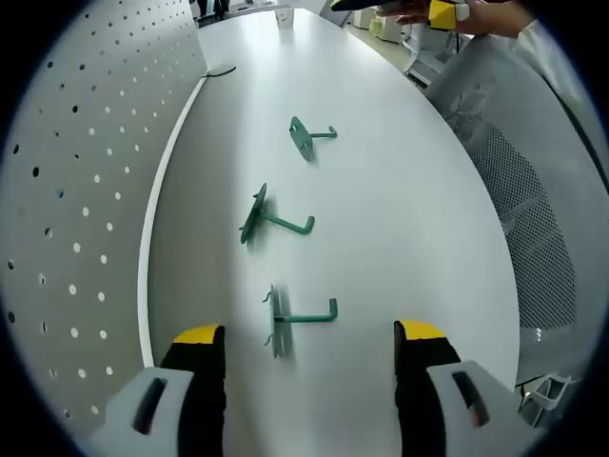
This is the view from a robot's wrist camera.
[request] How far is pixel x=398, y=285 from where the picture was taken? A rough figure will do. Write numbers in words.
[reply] One hundred twenty-eight millimetres
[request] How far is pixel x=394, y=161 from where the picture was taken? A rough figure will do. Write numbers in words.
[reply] One hundred sixty-seven millimetres
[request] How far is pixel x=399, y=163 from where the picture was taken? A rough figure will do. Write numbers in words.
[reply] One hundred sixty-seven millimetres
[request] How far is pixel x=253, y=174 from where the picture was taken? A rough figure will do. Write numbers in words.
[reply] One hundred sixty-one millimetres
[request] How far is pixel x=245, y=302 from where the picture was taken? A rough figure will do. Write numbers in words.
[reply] One hundred twenty-five millimetres
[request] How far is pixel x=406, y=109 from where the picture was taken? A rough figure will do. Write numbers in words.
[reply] Two hundred two millimetres
